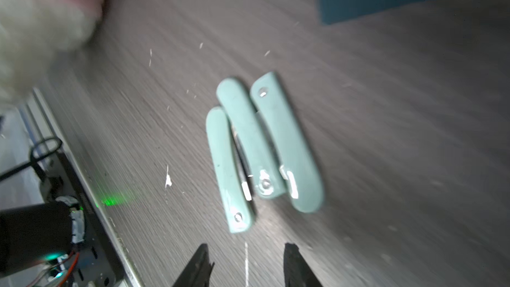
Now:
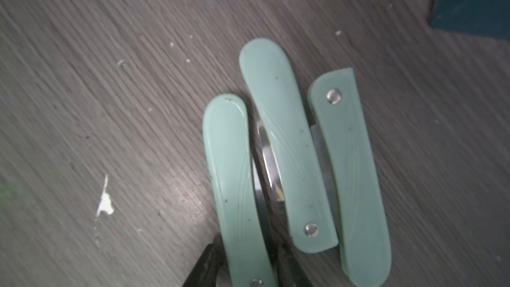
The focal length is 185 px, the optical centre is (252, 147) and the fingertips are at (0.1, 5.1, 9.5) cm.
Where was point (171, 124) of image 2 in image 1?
[191, 131]
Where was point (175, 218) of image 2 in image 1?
[198, 183]
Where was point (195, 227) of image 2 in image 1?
[207, 186]
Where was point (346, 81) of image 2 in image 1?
[268, 80]
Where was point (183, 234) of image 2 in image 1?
[202, 191]
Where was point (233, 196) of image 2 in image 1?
[222, 163]
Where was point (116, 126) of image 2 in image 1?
[169, 139]
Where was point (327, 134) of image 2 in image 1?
[264, 114]
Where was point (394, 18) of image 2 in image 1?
[301, 29]
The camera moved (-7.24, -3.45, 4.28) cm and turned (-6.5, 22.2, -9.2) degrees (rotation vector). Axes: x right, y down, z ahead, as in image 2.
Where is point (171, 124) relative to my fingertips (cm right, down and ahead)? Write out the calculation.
Same point in image 1: (191, 131)
Lens distortion: small
Corrected for the turn = (191, 131) rotated by (6.5, -22.2, 9.2) degrees = (99, 84)
Shift in x = 99 − 171 = -72 px
Pixels from centre = 99 − 252 = -153 px
Depth = (focal length × move right − pixels from centre × move ahead) ÷ shift = (185 × (-7.24) − (-153) × 4.28) ÷ (-72) = (-1339.4 − (-654.84)) ÷ (-72) = -684.56 ÷ (-72) = 9.5 cm
Right of the camera = (x − centre x) × depth ÷ focal length = (171 − 252) × 9.5 ÷ 185 = -4.2 cm
Down from the camera = (y − centre y) × depth ÷ focal length = (124 − 147) × 9.5 ÷ 185 = -1.2 cm
From the fingertips = (right, down, depth) − fingertips = (-4.2, -1.2, 9.5) − (0.1, 5.1, 9.5) = (-4.3, -6.3, 0.0) cm
Would closing now pinch that exact spot? no
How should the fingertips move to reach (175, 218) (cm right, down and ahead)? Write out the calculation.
Same point in image 1: (198, 183)
Lens distortion: small
Corrected for the turn = (198, 183) rotated by (6.5, -22.2, 9.2) degrees = (102, 150)
Shift in x = 102 − 175 = -73 px
Pixels from centre = 102 − 252 = -150 px
Depth = (focal length × move right − pixels from centre × move ahead) ÷ shift = (185 × (-7.24) − (-150) × 4.28) ÷ (-73) = (-1339.4 − (-642)) ÷ (-73) = -697.4 ÷ (-73) = 9.6 cm
Right of the camera ≈ -4.0 cm
Down from the camera ≈ 3.4 cm
From the fingertips = (right, down, depth) − fingertips = (-4.0, 3.4, 9.6) − (0.1, 5.1, 9.5) = (-4.1, -1.7, 0.1) cm
Would closing now pinch that exact spot? maybe
